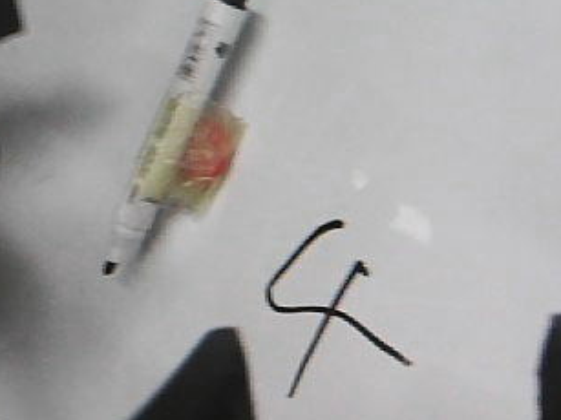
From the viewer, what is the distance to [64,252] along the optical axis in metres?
0.439

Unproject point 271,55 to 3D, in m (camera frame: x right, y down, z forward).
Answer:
(-0.004, -0.063, 0.364)

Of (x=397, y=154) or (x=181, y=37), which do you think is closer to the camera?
(x=397, y=154)

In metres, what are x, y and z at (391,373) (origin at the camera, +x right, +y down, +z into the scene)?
(0.039, 0.057, 0.316)

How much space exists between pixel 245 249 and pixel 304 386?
6.0 cm

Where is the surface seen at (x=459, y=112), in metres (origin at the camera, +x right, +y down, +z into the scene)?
(0.062, -0.034, 0.304)

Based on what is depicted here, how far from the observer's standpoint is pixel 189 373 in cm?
10.1

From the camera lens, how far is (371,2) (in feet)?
1.089

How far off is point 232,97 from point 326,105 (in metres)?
0.050

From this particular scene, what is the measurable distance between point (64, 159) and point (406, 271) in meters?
0.202

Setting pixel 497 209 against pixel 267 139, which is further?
pixel 267 139

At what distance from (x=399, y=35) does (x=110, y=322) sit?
187 mm

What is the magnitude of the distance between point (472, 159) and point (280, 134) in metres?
0.089

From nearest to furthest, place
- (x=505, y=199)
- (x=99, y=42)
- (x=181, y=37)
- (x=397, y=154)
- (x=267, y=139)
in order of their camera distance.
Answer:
1. (x=505, y=199)
2. (x=397, y=154)
3. (x=267, y=139)
4. (x=181, y=37)
5. (x=99, y=42)

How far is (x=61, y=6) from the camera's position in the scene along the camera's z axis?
46.1 centimetres

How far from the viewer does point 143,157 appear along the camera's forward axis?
370mm

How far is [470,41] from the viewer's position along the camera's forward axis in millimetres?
302

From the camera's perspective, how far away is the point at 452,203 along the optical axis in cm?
30.4

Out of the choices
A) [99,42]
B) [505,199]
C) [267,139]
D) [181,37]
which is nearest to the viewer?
[505,199]

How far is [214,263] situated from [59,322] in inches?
3.97

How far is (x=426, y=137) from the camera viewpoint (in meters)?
0.312

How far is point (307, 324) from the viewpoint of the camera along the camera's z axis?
1.122ft
